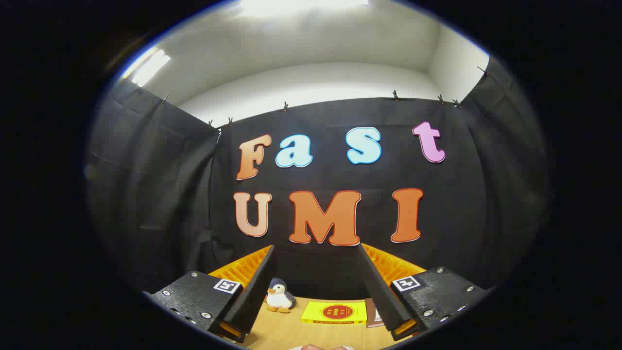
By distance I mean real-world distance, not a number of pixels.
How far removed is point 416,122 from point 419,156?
23.5cm

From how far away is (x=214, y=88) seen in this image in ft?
5.152

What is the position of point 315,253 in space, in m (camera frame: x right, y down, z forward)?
(-0.008, 0.410, 0.716)

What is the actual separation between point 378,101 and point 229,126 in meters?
1.158

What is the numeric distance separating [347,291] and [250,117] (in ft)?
4.776

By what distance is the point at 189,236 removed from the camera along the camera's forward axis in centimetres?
75.8

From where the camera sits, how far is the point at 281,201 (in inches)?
32.70

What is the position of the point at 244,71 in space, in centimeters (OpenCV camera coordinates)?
(-89.6, -154.6, 134.1)

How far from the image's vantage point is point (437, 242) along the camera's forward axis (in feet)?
1.855

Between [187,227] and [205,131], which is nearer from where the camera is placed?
[187,227]

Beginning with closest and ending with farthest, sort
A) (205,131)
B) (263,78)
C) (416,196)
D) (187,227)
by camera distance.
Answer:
(416,196) < (187,227) < (205,131) < (263,78)

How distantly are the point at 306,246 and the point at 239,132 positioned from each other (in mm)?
1022

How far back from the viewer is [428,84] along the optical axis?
0.907 metres

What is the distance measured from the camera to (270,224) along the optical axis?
0.822 m

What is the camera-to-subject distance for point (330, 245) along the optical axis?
708mm

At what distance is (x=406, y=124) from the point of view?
2.373ft

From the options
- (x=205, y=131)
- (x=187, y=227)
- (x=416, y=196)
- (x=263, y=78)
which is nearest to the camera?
(x=416, y=196)

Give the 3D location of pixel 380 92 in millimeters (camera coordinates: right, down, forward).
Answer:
(460, -745, 928)

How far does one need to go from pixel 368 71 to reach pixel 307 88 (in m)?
0.590

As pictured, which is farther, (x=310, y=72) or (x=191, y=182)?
(x=310, y=72)

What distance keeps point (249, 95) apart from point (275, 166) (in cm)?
103.5

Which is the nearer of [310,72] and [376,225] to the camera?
[376,225]

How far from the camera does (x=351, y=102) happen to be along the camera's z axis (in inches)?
33.31
